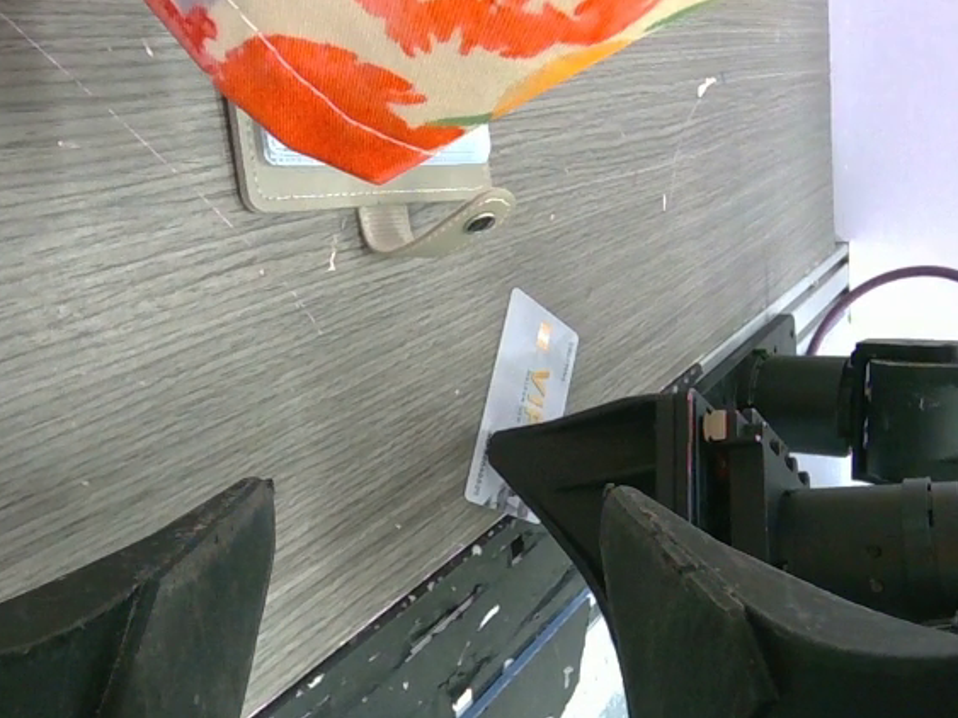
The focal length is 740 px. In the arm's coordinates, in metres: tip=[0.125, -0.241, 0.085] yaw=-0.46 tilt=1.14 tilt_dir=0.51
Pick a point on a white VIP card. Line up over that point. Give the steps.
White VIP card: at (535, 346)
Spot straight below the gripper: (227, 468)
Error right in the image ~ 0.143 m
Error up in the image ~ 0.038 m
Image right, in the arm's axes = (cos(yaw), sin(yaw)) = (cos(-0.46), sin(-0.46)) = (0.896, -0.444)
Image up, in the arm's axes = (-sin(yaw), cos(yaw)) = (0.444, 0.896)
Move = error right * image right + error up * image up = 0.143 * (0.896, -0.444) + 0.038 * (0.444, 0.896) = (0.145, -0.029) m
Goal = tip + move = (0.125, -0.241) + (0.145, -0.029) = (0.270, -0.270) m
Length of the move = sqrt(0.145**2 + (-0.029)**2) = 0.148 m
Lined up before moving (within 0.02 m)? 0.148 >= 0.02, so no
